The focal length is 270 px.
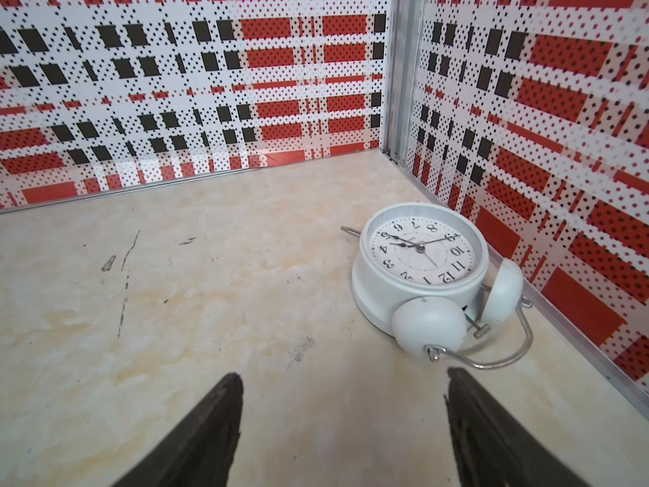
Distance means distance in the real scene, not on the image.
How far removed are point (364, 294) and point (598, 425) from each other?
6.83 inches

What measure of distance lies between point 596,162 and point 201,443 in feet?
1.060

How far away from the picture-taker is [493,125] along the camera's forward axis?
1.021 ft

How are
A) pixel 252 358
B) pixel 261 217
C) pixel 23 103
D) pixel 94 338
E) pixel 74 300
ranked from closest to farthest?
1. pixel 252 358
2. pixel 94 338
3. pixel 74 300
4. pixel 261 217
5. pixel 23 103

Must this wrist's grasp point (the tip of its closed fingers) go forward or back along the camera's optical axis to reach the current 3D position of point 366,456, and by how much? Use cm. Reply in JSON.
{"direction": "forward", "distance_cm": 7.2}

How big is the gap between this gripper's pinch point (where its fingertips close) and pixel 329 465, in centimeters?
10.3

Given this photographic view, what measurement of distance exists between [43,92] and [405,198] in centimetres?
49.6

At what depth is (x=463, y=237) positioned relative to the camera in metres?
0.238

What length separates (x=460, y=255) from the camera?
0.221m

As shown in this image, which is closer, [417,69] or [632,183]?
[632,183]

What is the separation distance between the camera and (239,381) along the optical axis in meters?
0.100

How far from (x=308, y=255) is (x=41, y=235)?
1.077 feet

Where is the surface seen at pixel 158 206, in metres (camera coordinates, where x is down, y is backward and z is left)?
(-0.048, -0.386, 0.225)

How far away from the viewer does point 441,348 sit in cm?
17.4

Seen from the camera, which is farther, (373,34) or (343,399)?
(373,34)

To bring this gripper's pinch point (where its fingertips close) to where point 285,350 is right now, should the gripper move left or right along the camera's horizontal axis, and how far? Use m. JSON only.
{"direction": "left", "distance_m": 0.037}

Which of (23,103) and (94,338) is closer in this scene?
(94,338)

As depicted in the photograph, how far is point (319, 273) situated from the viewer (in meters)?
0.282

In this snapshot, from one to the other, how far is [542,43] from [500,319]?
0.245m

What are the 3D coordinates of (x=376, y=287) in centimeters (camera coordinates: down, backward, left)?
(3.2, -21.4, -4.2)

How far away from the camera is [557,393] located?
7.22 inches

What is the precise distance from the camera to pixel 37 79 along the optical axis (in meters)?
0.371

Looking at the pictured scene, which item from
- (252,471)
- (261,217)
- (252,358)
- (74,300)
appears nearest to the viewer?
(252,471)

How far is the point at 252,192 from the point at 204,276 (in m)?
0.156

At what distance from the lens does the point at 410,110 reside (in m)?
0.469

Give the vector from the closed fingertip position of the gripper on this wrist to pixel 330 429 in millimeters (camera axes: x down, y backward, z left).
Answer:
(64, -84, 2)

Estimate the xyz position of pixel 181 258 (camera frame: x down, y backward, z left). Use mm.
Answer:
(15, -308, 155)
